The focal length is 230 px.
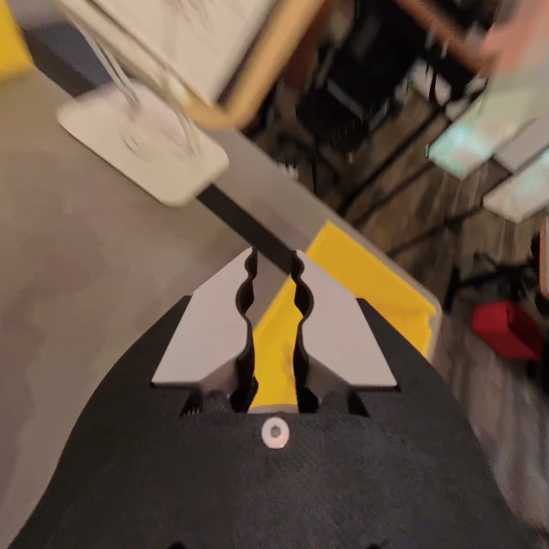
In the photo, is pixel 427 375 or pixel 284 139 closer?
pixel 427 375

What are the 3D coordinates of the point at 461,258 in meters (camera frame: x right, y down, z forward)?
(1.963, -0.164, 2.419)

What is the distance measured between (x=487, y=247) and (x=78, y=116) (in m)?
3.58

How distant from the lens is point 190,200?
395 mm

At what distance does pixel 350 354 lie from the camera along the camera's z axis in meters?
0.07

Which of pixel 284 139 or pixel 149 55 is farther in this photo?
pixel 284 139

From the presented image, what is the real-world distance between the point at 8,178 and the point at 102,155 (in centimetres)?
11.9

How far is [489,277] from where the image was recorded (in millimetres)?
1910

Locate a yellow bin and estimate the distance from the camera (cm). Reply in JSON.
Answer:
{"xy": [356, 273], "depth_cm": 37.9}

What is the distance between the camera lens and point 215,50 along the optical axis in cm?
23.1

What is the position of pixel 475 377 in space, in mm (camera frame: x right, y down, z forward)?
(1688, 864, 1930)

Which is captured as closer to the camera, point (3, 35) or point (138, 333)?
point (138, 333)

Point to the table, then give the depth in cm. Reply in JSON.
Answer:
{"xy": [74, 267], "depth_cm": 30.8}

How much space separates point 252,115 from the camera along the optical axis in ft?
6.84

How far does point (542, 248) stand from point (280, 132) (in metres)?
2.19

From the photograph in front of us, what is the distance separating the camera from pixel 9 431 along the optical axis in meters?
0.24

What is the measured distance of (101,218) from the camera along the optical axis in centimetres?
33.9

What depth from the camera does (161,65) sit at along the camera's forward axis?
0.784ft

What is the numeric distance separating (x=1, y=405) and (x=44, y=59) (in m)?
0.53
